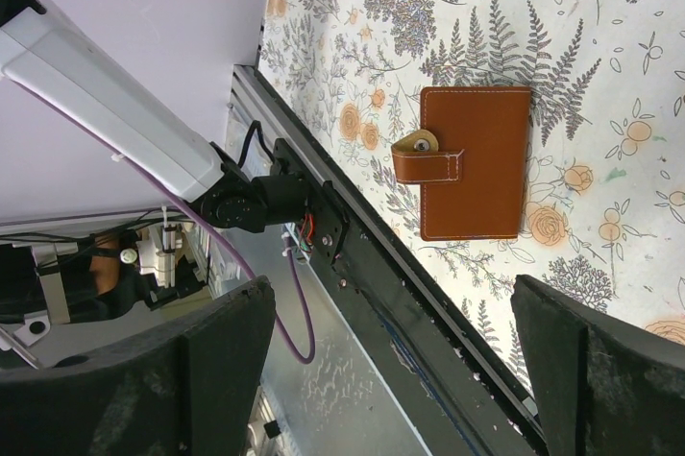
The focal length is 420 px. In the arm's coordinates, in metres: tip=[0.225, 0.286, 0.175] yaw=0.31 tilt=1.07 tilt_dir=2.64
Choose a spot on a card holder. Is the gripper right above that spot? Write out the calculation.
Card holder: at (464, 165)
Going straight down, the gripper lands at: (612, 226)
Offset right in the image: about -0.081 m
Offset up in the image: about 0.036 m
Image right, in the arm's axes = (cos(yaw), sin(yaw)) = (cos(0.31), sin(0.31)) = (0.952, 0.305)
Image up, in the arm's axes = (-sin(yaw), cos(yaw)) = (-0.305, 0.952)
Move = offset right * image right + offset up * image up = -0.081 * (0.952, 0.305) + 0.036 * (-0.305, 0.952) = (-0.088, 0.010) m
Goal = tip + move = (0.225, 0.286) + (-0.088, 0.010) = (0.137, 0.296) m
Distance to move = sqrt((-0.088)^2 + 0.010^2) = 0.089 m
Lined up (within 0.02 m)? 0.089 >= 0.02, so no
